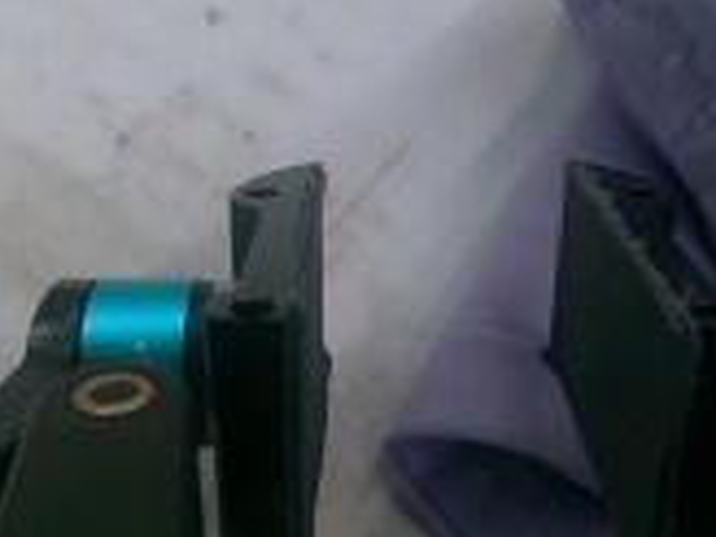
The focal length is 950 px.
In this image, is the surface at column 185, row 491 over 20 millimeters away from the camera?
yep
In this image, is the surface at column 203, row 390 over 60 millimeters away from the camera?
yep
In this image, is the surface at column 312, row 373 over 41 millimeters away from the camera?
yep
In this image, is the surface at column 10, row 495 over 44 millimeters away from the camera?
yep
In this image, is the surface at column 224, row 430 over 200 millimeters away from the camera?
nope
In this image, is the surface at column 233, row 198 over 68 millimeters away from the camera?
yep
